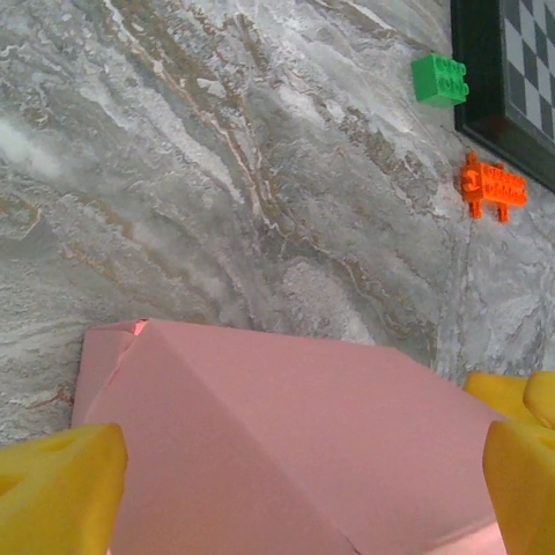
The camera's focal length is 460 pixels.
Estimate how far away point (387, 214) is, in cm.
32.1
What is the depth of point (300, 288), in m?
0.256
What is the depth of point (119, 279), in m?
0.184
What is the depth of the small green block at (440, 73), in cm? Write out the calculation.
Physical span ≈ 4.1 cm
Edges: (440, 54), (440, 106)
Span in the image = 106 - 54 = 52 px
Depth = focal length * physical span / span in the image = 460 * 4.1 / 52 = 36.3 cm
